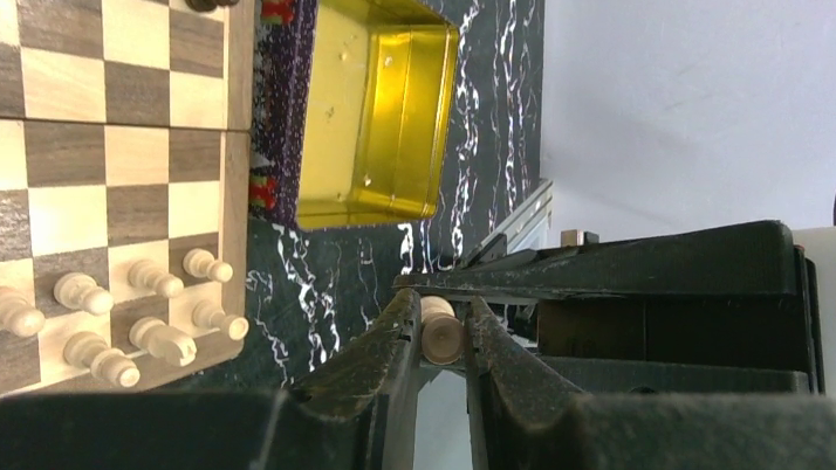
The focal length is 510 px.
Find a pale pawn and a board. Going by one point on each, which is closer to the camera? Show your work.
Pale pawn: pixel (7, 312), depth: about 20.2 cm
Board: pixel (108, 73), depth: about 22.6 cm
Comparison: 20.2 < 22.6
Answer: pale pawn
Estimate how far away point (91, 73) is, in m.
0.221
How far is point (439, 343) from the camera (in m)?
0.129
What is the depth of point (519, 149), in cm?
73.9
